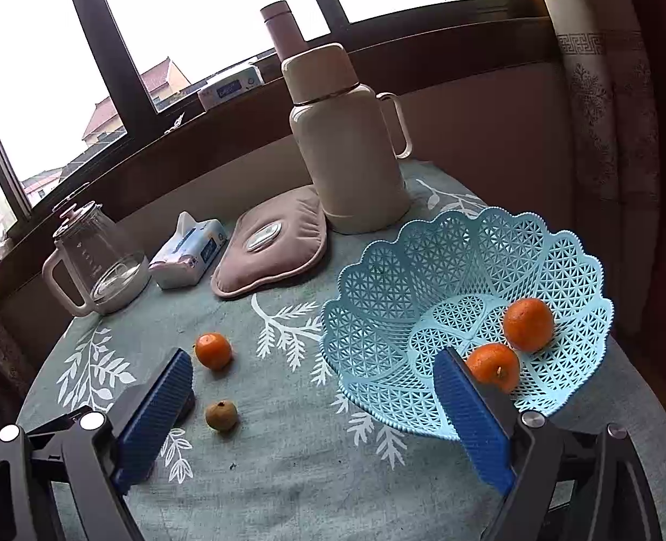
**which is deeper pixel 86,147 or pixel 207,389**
Pixel 86,147.

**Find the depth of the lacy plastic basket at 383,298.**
About 29.5 centimetres.

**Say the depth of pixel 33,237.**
About 62.6 centimetres.

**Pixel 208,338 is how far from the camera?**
About 32.0 centimetres.

